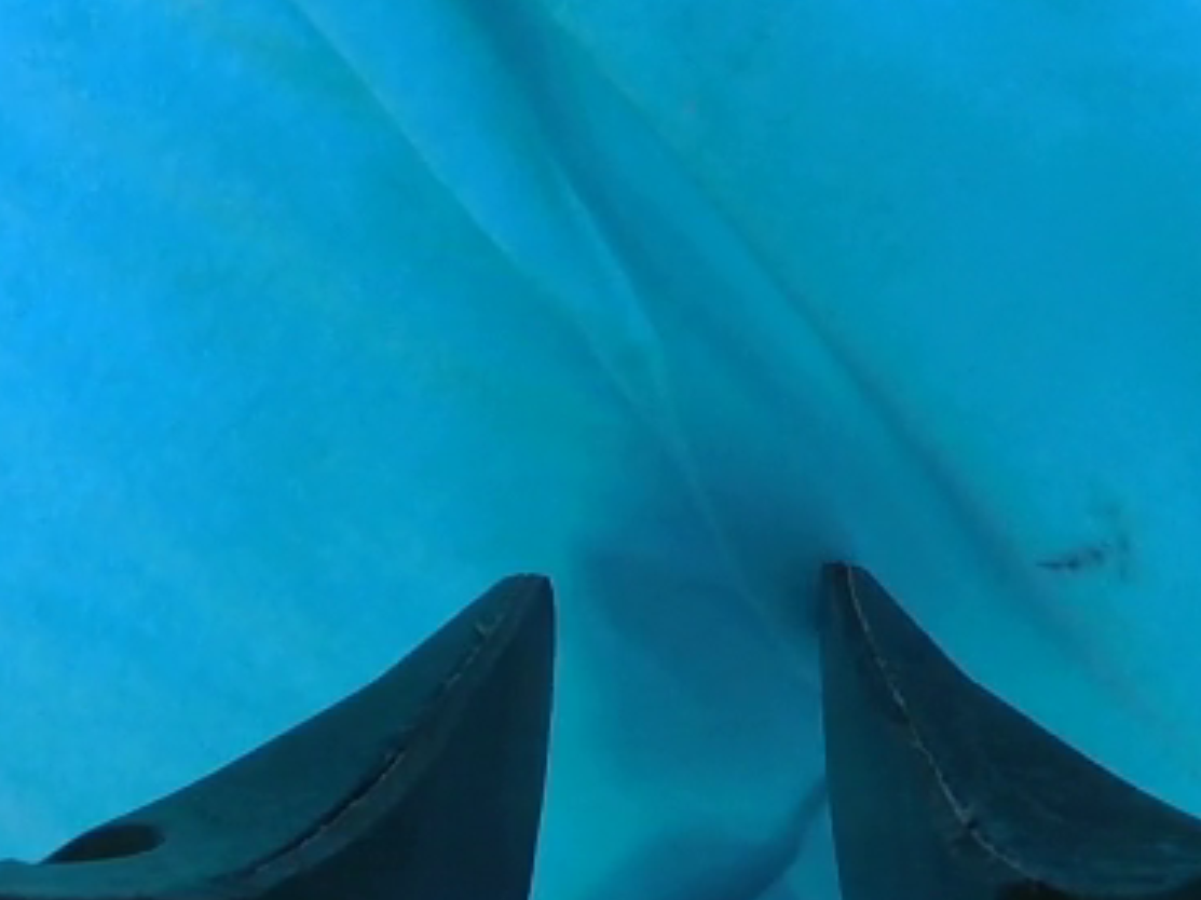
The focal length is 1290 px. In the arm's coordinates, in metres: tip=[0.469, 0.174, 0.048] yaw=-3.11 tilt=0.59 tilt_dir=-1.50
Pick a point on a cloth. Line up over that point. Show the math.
Cloth: at (338, 134)
Spot straight below the gripper: (688, 568)
Offset right in the image ≈ -0.037 m
Offset up in the image ≈ 0.053 m
Image right, in the arm's axes = (cos(yaw), sin(yaw)) = (cos(-3.11), sin(-3.11)) = (-1.000, -0.032)
Image up, in the arm's axes = (-sin(yaw), cos(yaw)) = (0.032, -1.000)
Move = offset right · image right + offset up · image up = -0.037 · (-1.000, -0.032) + 0.053 · (0.032, -1.000) = (0.039, -0.052) m
New position = tip + move = (0.469, 0.174) + (0.039, -0.052) = (0.508, 0.122) m
Distance to move = √(0.039² + (-0.052)²) = 0.065 m
Lined up before the move (within 0.02 m)? 0.065 ≥ 0.02, so no
